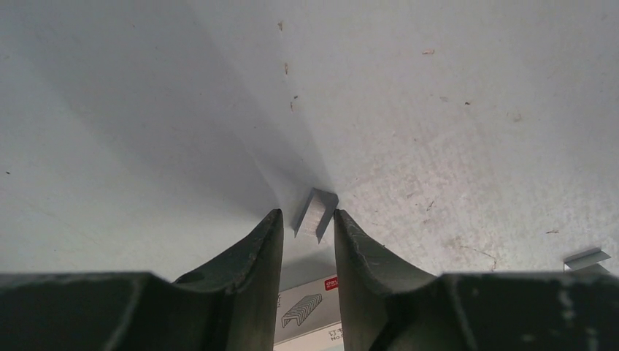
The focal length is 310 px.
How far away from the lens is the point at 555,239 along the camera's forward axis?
174mm

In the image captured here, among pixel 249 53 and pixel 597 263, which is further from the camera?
pixel 597 263

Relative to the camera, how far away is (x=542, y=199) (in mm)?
161

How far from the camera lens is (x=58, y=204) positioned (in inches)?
5.47

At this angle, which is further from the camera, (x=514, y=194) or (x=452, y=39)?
(x=514, y=194)

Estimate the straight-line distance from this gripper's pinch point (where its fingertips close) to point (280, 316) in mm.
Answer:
55

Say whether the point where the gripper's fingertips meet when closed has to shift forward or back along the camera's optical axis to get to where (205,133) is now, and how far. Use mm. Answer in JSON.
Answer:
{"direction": "back", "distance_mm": 19}

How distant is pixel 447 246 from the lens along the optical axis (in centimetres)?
17.0

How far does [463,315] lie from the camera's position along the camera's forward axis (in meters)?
0.03

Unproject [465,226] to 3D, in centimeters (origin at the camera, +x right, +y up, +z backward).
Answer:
(8.1, -2.6, -16.5)

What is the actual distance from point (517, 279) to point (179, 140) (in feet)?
0.42

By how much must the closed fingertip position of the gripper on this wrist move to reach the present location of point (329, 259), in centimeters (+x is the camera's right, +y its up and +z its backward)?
(1.1, -2.6, -1.7)

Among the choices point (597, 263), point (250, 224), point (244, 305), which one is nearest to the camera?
point (244, 305)

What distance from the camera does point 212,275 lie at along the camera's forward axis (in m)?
0.07

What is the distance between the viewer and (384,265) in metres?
0.08

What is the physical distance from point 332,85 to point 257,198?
6.1 centimetres

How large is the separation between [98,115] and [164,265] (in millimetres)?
78

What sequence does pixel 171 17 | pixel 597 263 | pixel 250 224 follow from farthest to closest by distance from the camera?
pixel 597 263 > pixel 250 224 > pixel 171 17

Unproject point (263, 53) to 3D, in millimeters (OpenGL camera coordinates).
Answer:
(-18, 47, -119)

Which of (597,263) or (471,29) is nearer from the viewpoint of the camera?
(471,29)

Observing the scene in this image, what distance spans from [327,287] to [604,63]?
15.8cm

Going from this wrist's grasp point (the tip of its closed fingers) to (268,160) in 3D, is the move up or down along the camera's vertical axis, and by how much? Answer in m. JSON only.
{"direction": "up", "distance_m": 0.025}

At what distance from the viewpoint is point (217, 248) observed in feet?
0.52

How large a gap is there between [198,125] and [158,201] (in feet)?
0.14

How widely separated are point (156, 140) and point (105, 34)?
0.136ft

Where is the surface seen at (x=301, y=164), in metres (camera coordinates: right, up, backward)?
(-0.004, 0.006, -0.140)

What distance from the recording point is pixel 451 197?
6.12 inches
